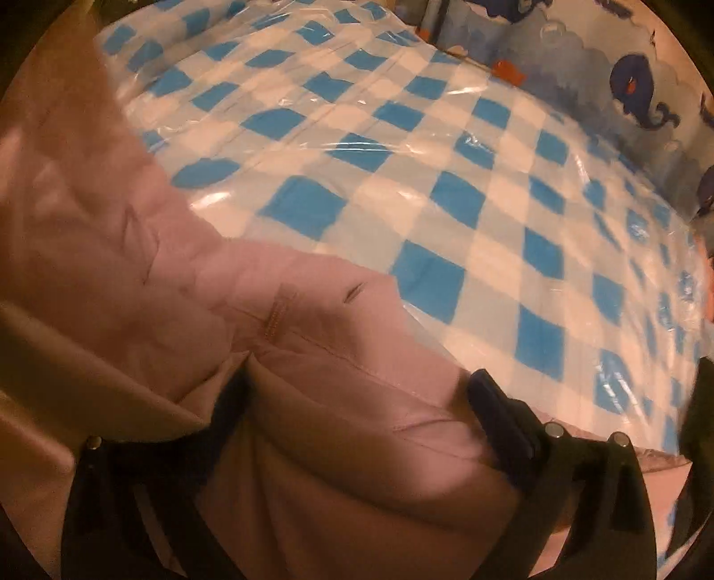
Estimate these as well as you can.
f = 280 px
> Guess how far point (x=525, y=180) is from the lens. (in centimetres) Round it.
29
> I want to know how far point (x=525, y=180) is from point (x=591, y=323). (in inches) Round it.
8
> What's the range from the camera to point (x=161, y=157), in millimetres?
207
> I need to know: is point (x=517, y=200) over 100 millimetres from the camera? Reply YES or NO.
YES
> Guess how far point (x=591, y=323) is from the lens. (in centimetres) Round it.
21
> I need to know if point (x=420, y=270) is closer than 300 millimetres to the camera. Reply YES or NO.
YES
